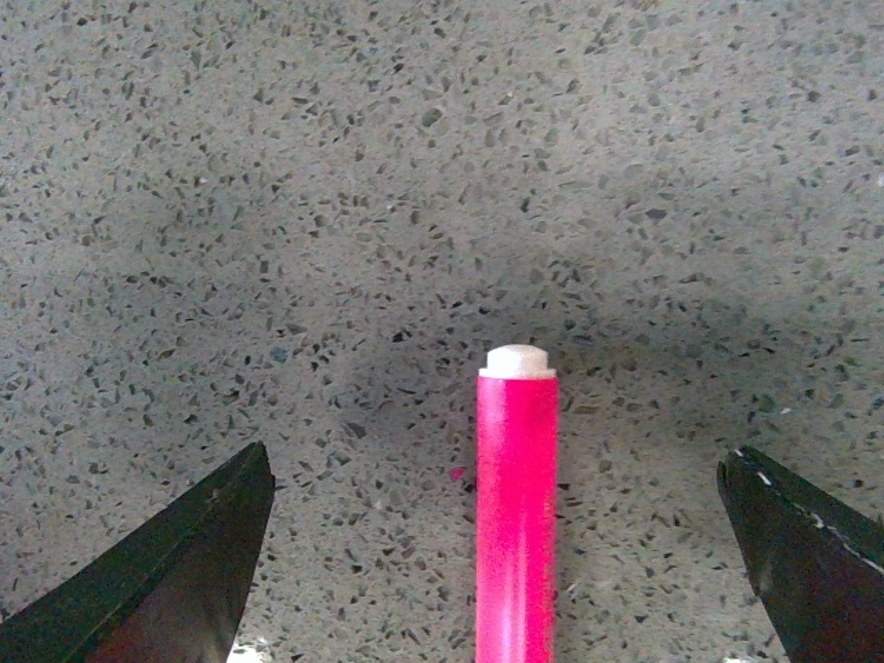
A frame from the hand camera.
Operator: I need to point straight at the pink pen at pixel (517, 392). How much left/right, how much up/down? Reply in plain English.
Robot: The in-plane displacement between the gripper axis and the pink pen amounts to 6 millimeters right and 8 millimeters up.
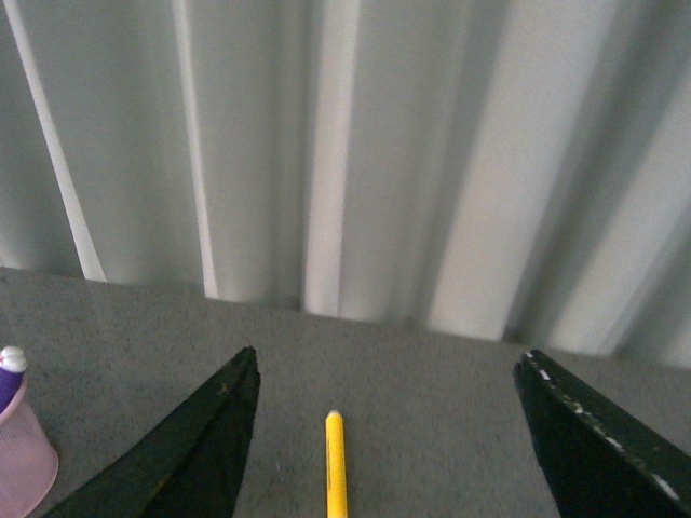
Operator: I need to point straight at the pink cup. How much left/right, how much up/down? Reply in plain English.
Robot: The in-plane displacement between the gripper axis and the pink cup amounts to 226 millimeters left and 188 millimeters down.
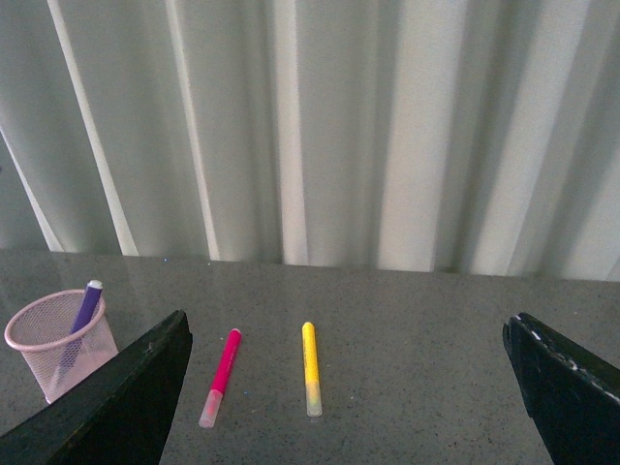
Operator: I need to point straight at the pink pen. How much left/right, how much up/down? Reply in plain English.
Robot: The in-plane displacement between the gripper axis and the pink pen amounts to 111 millimeters left and 286 millimeters down.
